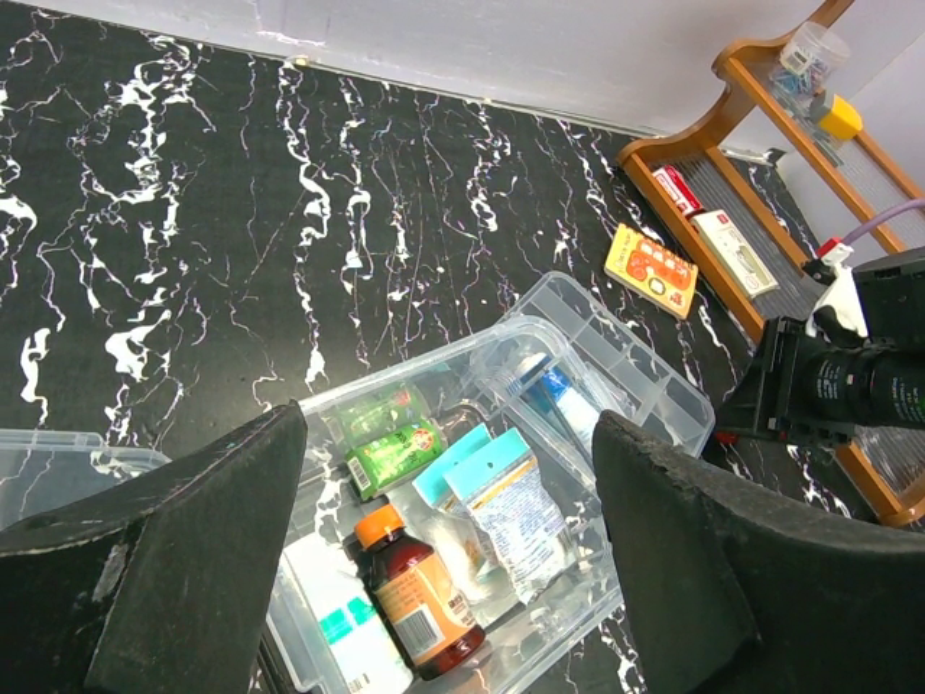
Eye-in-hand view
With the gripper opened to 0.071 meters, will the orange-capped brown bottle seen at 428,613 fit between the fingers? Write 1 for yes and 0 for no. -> 1
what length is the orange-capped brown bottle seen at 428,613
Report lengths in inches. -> approximately 3.9 inches
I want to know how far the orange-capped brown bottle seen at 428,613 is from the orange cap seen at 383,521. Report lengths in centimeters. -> approximately 6.0 centimeters
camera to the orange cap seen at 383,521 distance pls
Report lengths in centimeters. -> approximately 35.0 centimeters
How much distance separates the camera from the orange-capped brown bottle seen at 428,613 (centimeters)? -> approximately 32.2 centimeters
